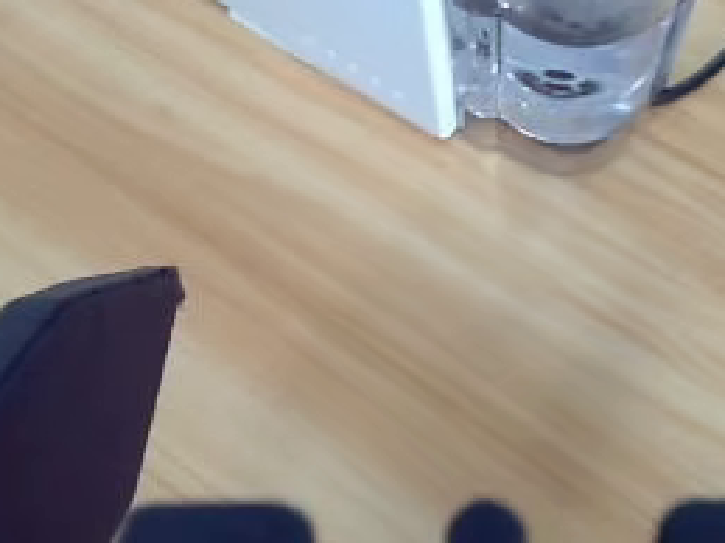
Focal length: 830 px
quick check: point (186, 163) or point (720, 286) closer to cam?
=> point (720, 286)
Using depth, how far is point (144, 247) from point (186, 163)? A rough figure will do. Spell it out.
=> four centimetres
In this picture, how far from the camera is point (309, 314)? A rough figure will do. Spell it out.
=> thirty-four centimetres
What is the depth value of point (197, 211)? A rough figure will do. Spell it out.
=> thirty-seven centimetres
Looking at this photo, what's the depth of point (144, 247)? A rough figure will do. Spell it out.
=> thirty-seven centimetres
Is point (580, 233) less than 60 centimetres away from where the picture was taken? Return a boolean.
=> true
I need the actual distance from point (197, 211) to point (295, 219), not the on-screen one. A rough figure will do. Spell it out.
=> four centimetres
